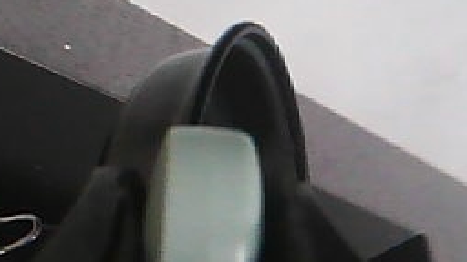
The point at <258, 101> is 22.5cm above the counter.
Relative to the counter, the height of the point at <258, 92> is 22.8cm.
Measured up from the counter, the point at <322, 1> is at 9.1cm.
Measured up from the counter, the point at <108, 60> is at 0.0cm.
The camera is 34.0cm above the counter.
